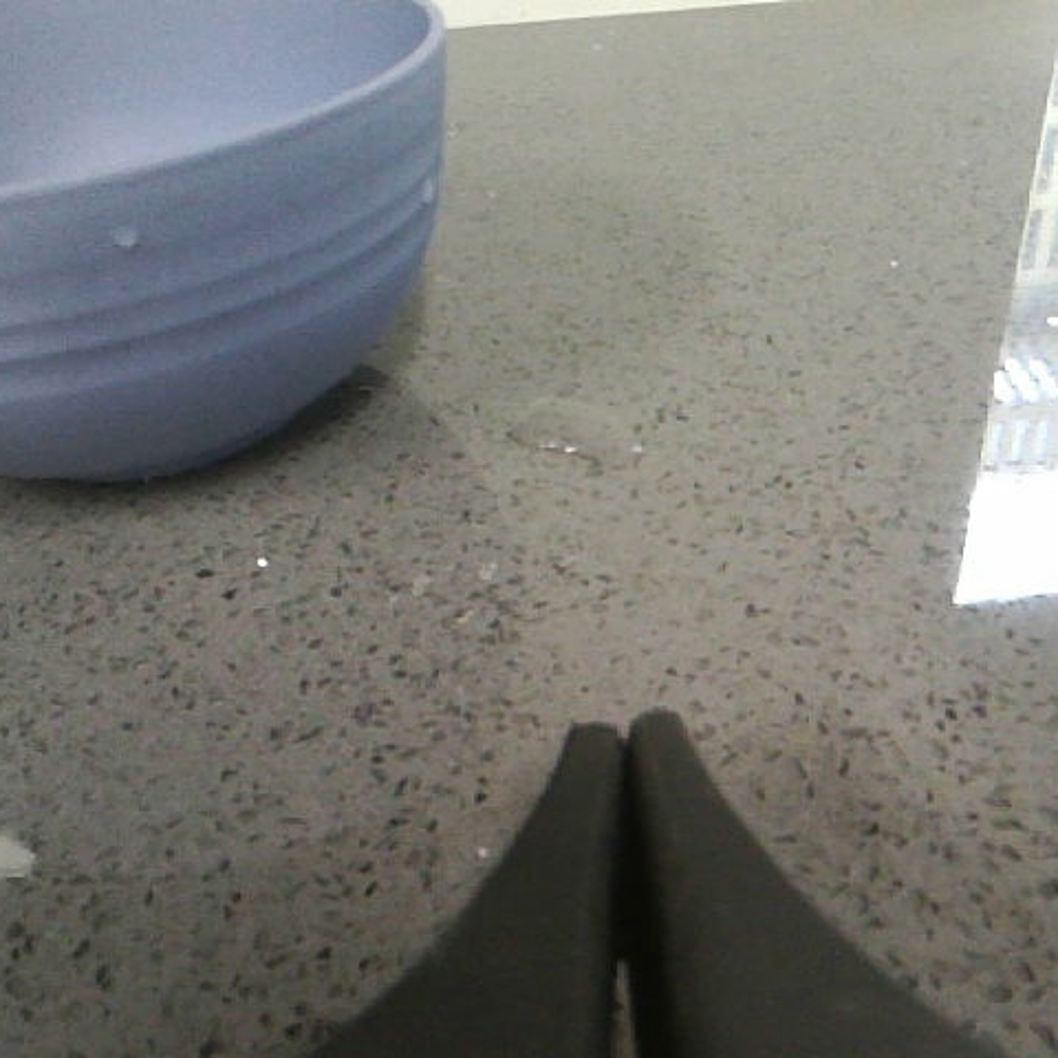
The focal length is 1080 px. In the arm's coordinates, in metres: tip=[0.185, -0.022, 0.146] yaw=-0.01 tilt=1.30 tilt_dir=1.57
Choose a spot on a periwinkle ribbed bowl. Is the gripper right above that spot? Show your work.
Periwinkle ribbed bowl: at (150, 232)
Spot straight below the gripper: (657, 960)
Gap right in the image: about -0.067 m
Gap up in the image: about 0.078 m
Image right, in the arm's axes = (cos(yaw), sin(yaw)) = (cos(-0.01), sin(-0.01)) = (1.000, -0.010)
Image up, in the arm's axes = (-sin(yaw), cos(yaw)) = (0.010, 1.000)
Move = gap right * image right + gap up * image up = -0.067 * (1.000, -0.010) + 0.078 * (0.010, 1.000) = (-0.066, 0.079) m
Goal = tip + move = (0.185, -0.022) + (-0.066, 0.079) = (0.119, 0.057) m
Length of the move = sqrt((-0.066)^2 + 0.079^2) = 0.103 m
Lined up (within 0.02 m)? 0.103 >= 0.02, so no
